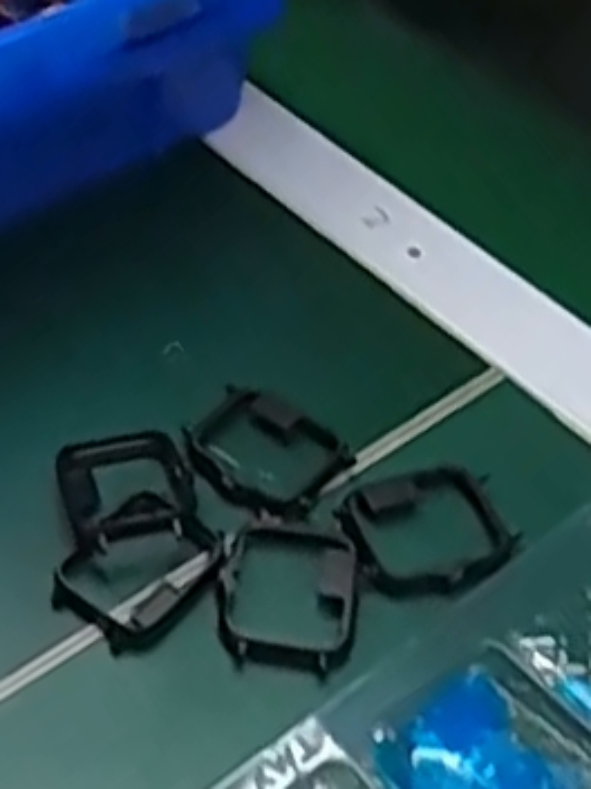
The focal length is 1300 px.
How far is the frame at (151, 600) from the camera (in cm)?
36.6
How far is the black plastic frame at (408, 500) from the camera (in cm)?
37.1
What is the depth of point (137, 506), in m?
0.382
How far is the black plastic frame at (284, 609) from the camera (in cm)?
35.9
